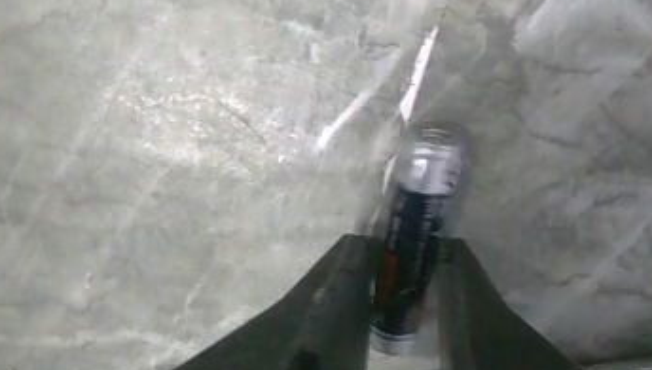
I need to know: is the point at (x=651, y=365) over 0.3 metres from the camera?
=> no
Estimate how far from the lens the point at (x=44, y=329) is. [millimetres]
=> 173 millimetres
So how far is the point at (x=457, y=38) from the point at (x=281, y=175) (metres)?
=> 0.040 metres
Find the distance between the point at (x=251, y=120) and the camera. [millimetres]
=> 148 millimetres
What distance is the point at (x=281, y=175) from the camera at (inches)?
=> 5.9 inches
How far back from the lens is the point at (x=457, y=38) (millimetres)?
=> 136 millimetres
